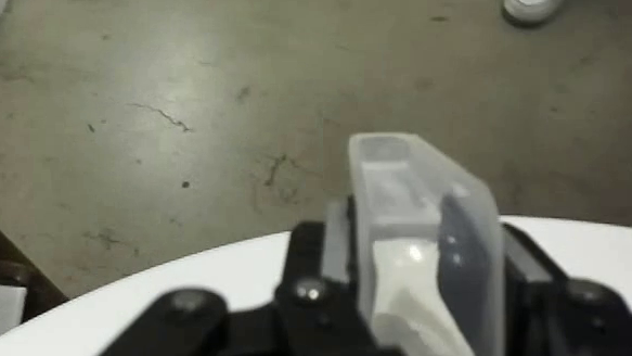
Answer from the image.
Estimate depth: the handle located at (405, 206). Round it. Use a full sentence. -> The z-distance from the camera to the handle located at (405, 206) is 16 cm.
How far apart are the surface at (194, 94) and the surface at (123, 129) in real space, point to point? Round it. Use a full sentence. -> Measured in 3D, the distance from the surface at (194, 94) to the surface at (123, 129) is 16 cm.
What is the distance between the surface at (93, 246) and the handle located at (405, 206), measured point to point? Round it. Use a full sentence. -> The estimated distance from the handle located at (405, 206) to the surface at (93, 246) is 130 cm.
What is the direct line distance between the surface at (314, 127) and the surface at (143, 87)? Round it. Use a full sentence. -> The surface at (143, 87) lies at a distance from the surface at (314, 127) of about 38 cm.
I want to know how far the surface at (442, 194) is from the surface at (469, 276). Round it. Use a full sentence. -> The segment joining the surface at (442, 194) and the surface at (469, 276) has a length of 2 cm.
